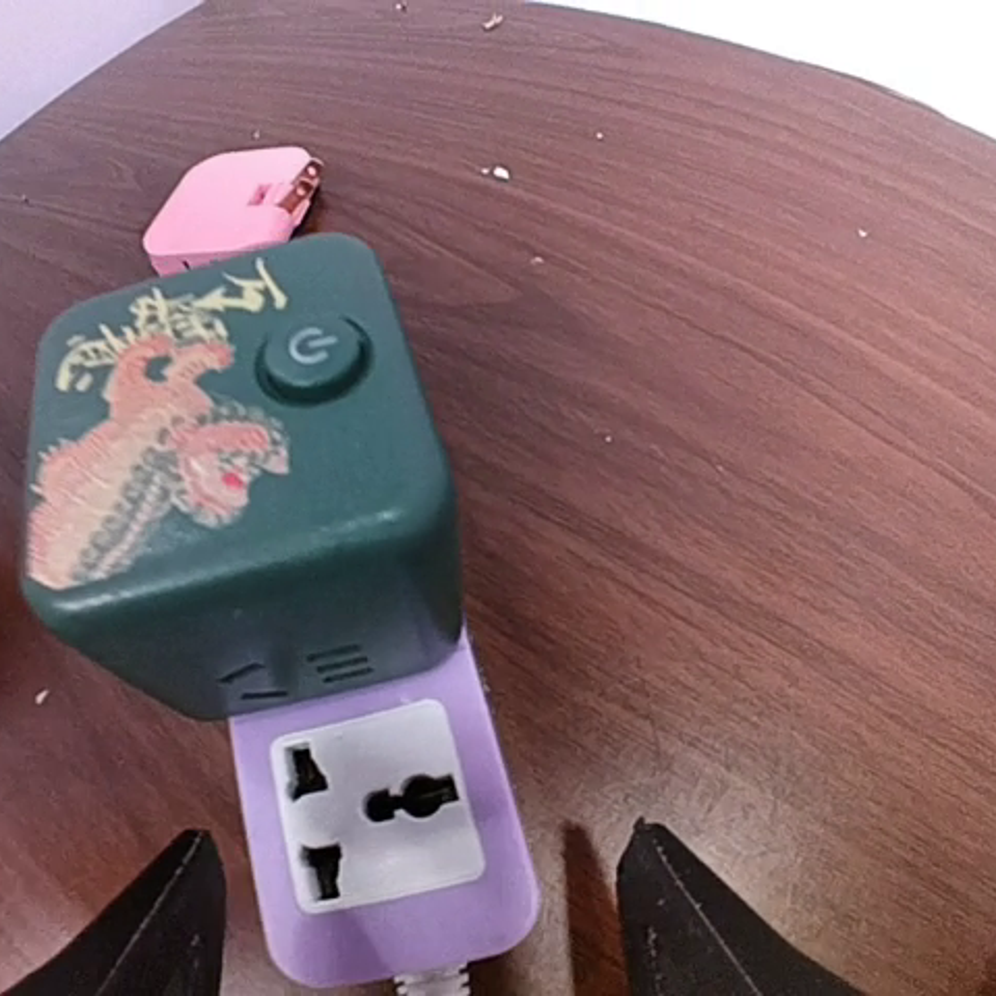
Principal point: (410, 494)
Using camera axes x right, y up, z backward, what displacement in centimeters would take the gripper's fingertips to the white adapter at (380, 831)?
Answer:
(-0.7, -0.4, -2.1)
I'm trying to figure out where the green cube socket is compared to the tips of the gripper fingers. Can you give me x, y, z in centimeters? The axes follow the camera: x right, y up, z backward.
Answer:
(-2.0, 4.9, 1.5)
